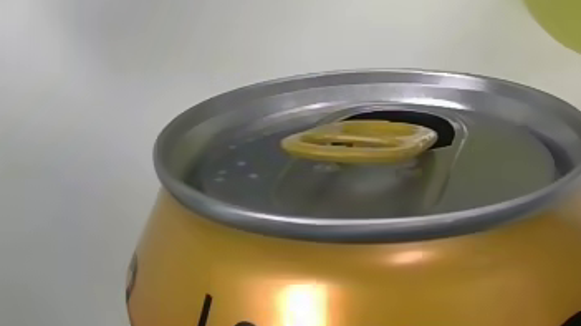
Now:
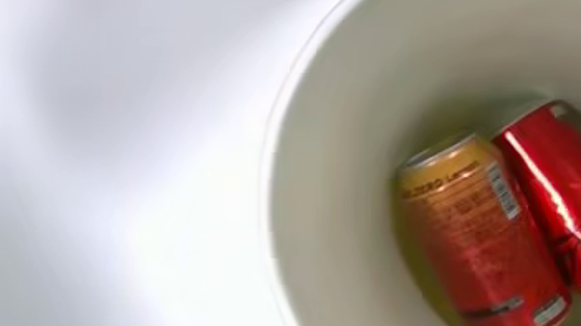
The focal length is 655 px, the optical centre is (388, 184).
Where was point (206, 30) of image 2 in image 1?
out of view
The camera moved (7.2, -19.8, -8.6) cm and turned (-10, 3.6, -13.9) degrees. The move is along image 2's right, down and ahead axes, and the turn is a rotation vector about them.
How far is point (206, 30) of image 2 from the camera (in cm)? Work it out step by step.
Same point in image 1: out of view, so can't triangulate
Depth ≈ 53.3 cm
